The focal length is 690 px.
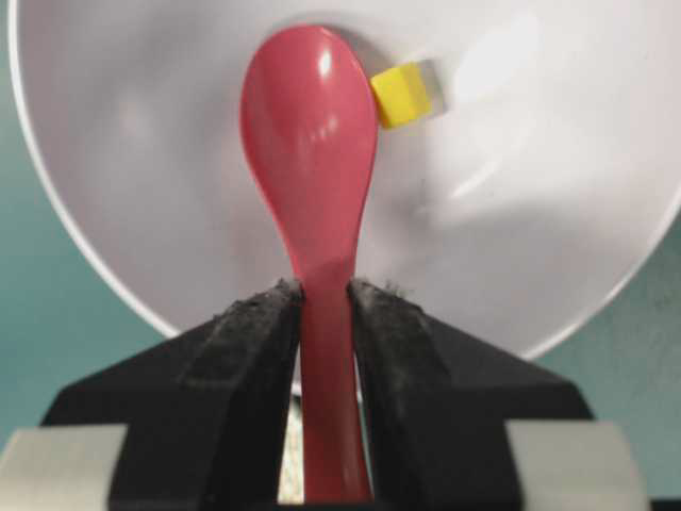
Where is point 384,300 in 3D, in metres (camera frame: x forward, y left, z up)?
(0.132, -0.009, -0.007)

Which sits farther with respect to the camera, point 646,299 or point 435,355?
point 646,299

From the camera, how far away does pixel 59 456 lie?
0.069 m

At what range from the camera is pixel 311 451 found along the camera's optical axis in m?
0.128

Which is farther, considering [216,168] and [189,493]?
[216,168]

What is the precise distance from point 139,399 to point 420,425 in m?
0.034

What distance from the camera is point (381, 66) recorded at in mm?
201

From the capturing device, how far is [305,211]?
16.2 centimetres

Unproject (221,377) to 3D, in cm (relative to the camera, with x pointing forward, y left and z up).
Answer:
(9.1, 1.5, -1.5)

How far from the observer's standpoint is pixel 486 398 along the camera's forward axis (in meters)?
0.084

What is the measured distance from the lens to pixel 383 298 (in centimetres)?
13.4

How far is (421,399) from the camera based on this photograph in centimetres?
8.4

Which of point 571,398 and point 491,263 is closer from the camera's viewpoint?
point 571,398

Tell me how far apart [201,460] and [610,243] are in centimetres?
12.4

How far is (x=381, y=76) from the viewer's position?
0.190 meters

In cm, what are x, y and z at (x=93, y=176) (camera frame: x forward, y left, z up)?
(17.8, 6.3, 2.3)

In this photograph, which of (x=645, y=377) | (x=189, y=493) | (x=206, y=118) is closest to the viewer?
(x=189, y=493)

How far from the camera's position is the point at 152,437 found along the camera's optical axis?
76mm

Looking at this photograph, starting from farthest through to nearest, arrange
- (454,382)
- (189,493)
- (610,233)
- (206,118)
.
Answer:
1. (206,118)
2. (610,233)
3. (454,382)
4. (189,493)

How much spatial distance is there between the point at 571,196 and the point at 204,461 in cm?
13.6

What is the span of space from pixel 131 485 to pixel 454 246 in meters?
0.147

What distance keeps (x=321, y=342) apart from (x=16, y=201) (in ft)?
0.545
